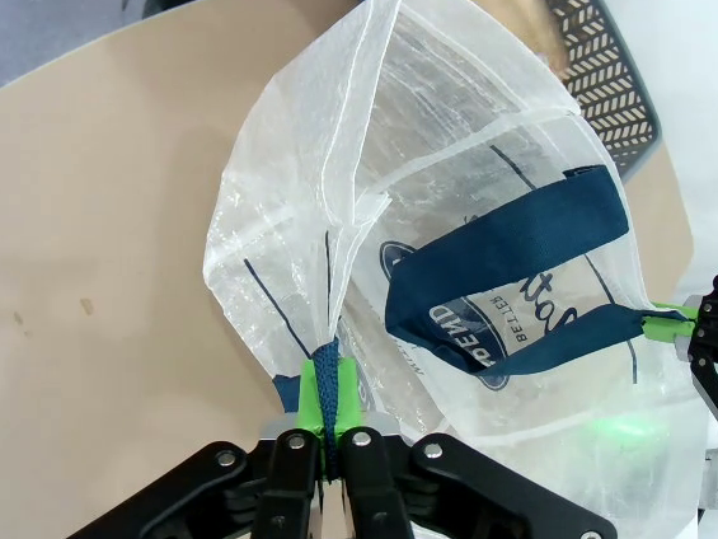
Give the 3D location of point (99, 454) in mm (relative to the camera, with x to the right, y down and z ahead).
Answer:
(-199, 144, 297)

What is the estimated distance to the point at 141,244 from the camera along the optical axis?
32.0 cm

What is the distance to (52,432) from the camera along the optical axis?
281 mm

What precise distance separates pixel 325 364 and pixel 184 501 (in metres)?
0.06

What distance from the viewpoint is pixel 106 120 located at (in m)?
0.31

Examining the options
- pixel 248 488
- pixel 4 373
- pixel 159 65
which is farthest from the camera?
pixel 159 65

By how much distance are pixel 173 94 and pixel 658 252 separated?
2.317ft

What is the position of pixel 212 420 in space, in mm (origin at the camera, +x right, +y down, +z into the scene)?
(-115, 119, 338)

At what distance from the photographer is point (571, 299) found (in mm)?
246

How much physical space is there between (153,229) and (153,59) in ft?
0.47

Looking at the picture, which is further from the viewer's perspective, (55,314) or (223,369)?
(223,369)

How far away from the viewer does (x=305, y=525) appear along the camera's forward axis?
75 mm

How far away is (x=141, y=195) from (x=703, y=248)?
1.47 metres

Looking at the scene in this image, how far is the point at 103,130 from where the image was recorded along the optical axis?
0.31 m

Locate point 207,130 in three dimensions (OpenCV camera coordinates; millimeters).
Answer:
(-121, -111, 344)

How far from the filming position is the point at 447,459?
0.313 ft

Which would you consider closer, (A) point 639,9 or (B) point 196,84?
(B) point 196,84

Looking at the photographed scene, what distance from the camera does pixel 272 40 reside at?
36.9 cm

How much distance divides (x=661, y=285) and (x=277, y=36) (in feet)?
2.17

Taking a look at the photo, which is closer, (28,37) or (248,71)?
(248,71)

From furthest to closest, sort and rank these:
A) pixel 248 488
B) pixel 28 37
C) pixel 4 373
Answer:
pixel 28 37 → pixel 4 373 → pixel 248 488

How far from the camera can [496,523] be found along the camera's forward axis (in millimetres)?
82

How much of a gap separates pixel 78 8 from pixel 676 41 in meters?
1.69
